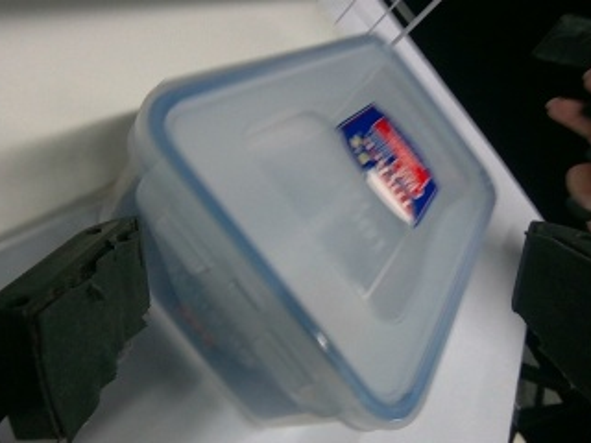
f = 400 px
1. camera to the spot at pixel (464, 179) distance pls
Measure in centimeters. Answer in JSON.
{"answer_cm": 21.5}
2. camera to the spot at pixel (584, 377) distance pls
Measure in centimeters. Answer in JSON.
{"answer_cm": 7.2}
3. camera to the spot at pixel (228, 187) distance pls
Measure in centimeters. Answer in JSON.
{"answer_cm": 11.1}
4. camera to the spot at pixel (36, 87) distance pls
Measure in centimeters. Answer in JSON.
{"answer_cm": 14.9}
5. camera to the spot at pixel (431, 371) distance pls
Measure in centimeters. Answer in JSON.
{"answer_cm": 12.6}
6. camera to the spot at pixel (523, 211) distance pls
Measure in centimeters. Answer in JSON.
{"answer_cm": 45.9}
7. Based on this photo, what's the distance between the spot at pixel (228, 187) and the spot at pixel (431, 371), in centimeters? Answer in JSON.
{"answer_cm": 8.5}
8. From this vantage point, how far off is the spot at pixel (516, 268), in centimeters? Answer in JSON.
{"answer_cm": 37.4}
